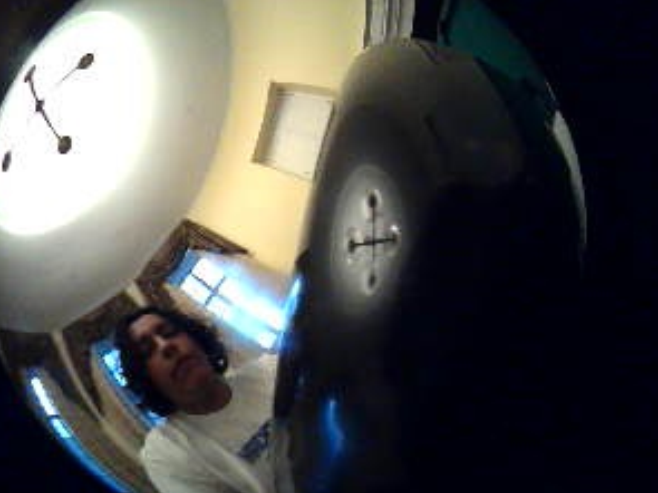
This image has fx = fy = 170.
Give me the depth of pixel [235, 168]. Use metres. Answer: 2.50m
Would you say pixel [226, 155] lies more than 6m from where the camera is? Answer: no
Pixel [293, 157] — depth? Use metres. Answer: 2.53m
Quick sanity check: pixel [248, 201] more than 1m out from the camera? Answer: yes
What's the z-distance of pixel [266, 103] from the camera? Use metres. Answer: 2.04m
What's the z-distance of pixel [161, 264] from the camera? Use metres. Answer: 1.99m
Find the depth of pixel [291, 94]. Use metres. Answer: 2.10m
